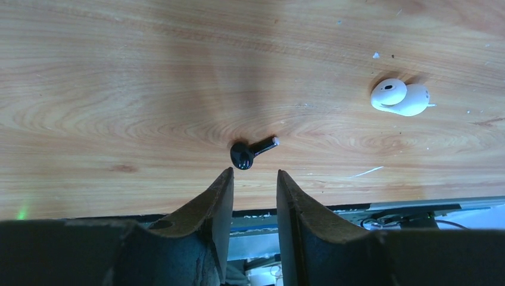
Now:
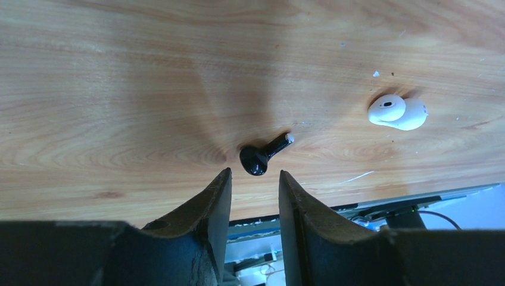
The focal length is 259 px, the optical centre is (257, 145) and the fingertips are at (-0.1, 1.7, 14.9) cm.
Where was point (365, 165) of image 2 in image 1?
[374, 158]
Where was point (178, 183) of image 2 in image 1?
[187, 162]
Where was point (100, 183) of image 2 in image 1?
[116, 155]
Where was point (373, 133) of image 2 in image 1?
[379, 121]
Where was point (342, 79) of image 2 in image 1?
[342, 59]
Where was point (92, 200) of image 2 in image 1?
[109, 173]
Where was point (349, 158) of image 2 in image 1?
[356, 149]
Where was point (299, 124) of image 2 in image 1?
[302, 105]
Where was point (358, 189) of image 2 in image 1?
[369, 187]
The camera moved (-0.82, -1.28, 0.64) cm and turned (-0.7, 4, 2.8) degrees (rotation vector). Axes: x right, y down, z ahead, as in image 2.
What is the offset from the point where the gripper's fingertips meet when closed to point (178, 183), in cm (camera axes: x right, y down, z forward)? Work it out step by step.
Same point in image 1: (187, 162)
Lens distortion: small
Without the rotation = (187, 162) rotated by (0.7, -4, -2.8) degrees = (168, 163)
Shift in y = 163 - 183 = -20 px
Pixels from centre = 163 - 145 = 18 px
Depth = (focal length * move down - pixels from centre * move ahead) / shift = (259 * (-1.28) - 18 * 0.64) / (-20) = (-331.52 - 11.52) / (-20) = -343.04 / (-20) = 17.2 cm
Right of the camera = (x - centre x) * depth / focal length = (178 - 257) * 17.2 / 259 = -5.2 cm
Down from the camera = (y - centre y) * depth / focal length = (183 - 145) * 17.2 / 259 = 2.5 cm
Offset = (right, down, depth) - fingertips = (-5.2, 2.5, 17.2) - (-0.1, 1.7, 14.9) = (-5.1, 0.8, 2.3) cm
Would the fingertips close on that exact spot? no
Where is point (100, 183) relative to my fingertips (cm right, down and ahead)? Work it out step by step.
Same point in image 1: (116, 155)
Lens distortion: small
Without the rotation = (116, 155) rotated by (0.7, -4, -2.8) degrees = (92, 160)
Shift in y = 160 - 183 = -23 px
Pixels from centre = 160 - 145 = 15 px
Depth = (focal length * move down - pixels from centre * move ahead) / shift = (259 * (-1.28) - 15 * 0.64) / (-23) = (-331.52 - 9.6) / (-23) = -341.12 / (-23) = 14.8 cm
Right of the camera = (x - centre x) * depth / focal length = (100 - 257) * 14.8 / 259 = -9.0 cm
Down from the camera = (y - centre y) * depth / focal length = (183 - 145) * 14.8 / 259 = 2.2 cm
Offset = (right, down, depth) - fingertips = (-9.0, 2.2, 14.8) - (-0.1, 1.7, 14.9) = (-8.9, 0.5, -0.1) cm
Would the fingertips close on that exact spot? no
